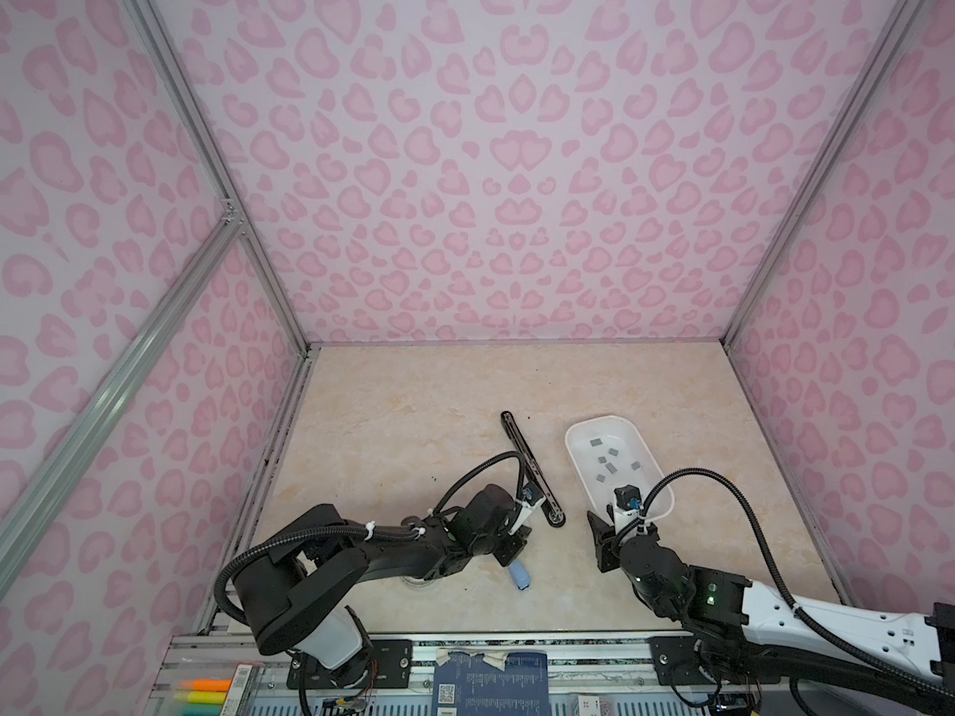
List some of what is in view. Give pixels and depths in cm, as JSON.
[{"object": "blue mini stapler", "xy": [521, 577], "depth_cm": 81.3}]
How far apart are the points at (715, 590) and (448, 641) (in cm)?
45.6
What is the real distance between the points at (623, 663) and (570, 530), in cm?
23.7
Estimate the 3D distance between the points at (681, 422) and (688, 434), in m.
0.04
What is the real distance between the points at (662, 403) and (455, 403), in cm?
51.2
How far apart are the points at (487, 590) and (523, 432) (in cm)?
34.9
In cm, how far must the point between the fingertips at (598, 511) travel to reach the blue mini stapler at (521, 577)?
18.5
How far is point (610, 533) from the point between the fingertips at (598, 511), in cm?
8.6
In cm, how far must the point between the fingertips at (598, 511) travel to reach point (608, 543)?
10.9
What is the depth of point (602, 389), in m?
1.14
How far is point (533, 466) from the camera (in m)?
0.96
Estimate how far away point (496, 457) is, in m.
0.67
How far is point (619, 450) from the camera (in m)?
1.01
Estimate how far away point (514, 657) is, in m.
0.73
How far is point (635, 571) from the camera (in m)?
0.59
